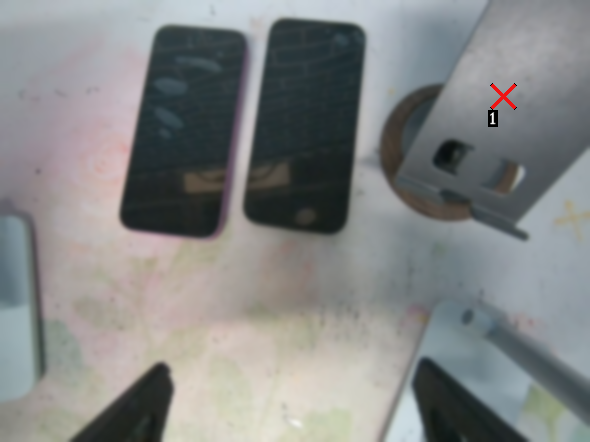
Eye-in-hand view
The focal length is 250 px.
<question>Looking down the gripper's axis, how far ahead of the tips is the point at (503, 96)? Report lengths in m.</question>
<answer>About 0.063 metres, forward only.</answer>
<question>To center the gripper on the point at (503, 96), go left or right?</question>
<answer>I'd say right.</answer>
